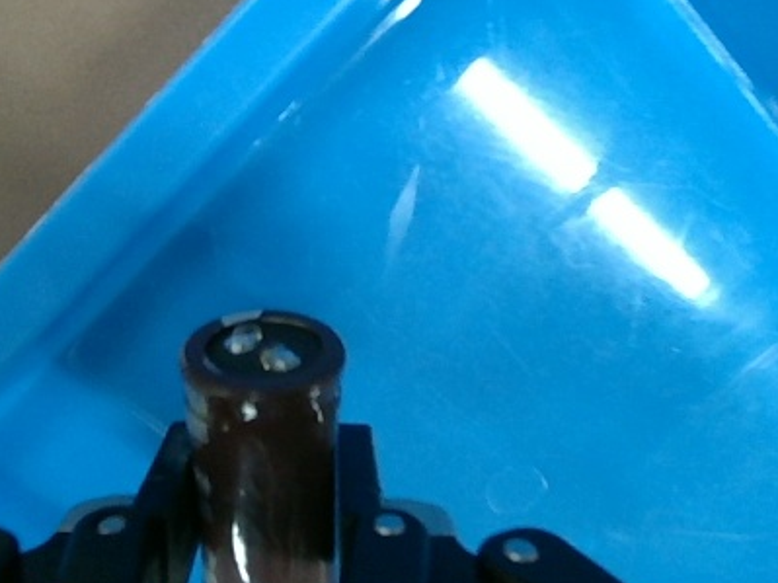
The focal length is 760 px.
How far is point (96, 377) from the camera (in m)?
0.173
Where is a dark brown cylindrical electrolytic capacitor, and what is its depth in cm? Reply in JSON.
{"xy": [264, 367], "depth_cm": 13.4}
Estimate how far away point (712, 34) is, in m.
0.160
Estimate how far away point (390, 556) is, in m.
0.112
